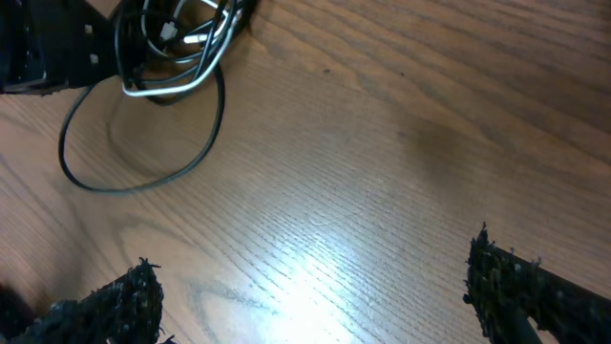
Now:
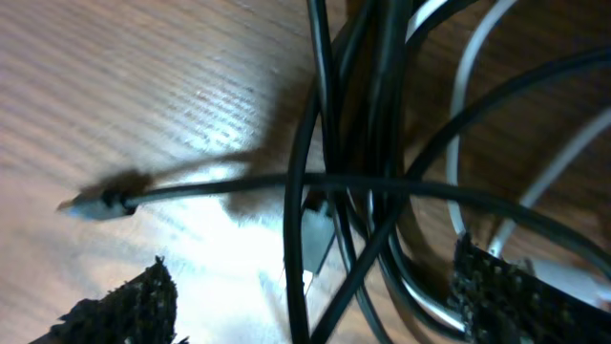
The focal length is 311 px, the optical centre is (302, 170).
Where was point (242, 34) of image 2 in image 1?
[294, 196]
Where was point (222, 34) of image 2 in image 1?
[287, 195]
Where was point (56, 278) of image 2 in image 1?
[185, 305]
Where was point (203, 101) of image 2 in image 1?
[275, 221]
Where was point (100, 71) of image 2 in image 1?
[236, 204]
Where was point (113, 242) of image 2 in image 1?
[220, 285]
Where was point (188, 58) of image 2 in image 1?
[272, 203]
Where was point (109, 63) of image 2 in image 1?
[240, 202]
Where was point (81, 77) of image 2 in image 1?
[228, 206]
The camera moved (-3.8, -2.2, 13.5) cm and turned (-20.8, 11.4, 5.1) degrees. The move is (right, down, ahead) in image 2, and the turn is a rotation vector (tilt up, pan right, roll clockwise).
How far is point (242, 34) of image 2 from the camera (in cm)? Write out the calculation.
Same point in image 1: (294, 196)
Lens distortion: small
Corrected for the turn = (294, 196) rotated by (20.8, -11.4, -5.1) degrees = (226, 83)
Disparity in y = 83 − 34 = 49 px
Pixels from centre = 83 − 170 = -87 px
Depth = (focal length × move down − pixels from centre × move ahead) ÷ disparity = (311 × (-2.2) − (-87) × 13.5) ÷ 49 = (-684.2 − (-1174.5)) ÷ 49 = 490.3 ÷ 49 = 10.0 cm
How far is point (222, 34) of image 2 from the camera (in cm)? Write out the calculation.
Same point in image 1: (287, 195)
Lens distortion: small
Corrected for the turn = (287, 195) rotated by (20.8, -11.4, -5.1) degrees = (218, 83)
Disparity in y = 83 − 34 = 49 px
Pixels from centre = 83 − 170 = -87 px
Depth = (focal length × move down − pixels from centre × move ahead) ÷ disparity = (311 × (-2.2) − (-87) × 13.5) ÷ 49 = (-684.2 − (-1174.5)) ÷ 49 = 490.3 ÷ 49 = 10.0 cm
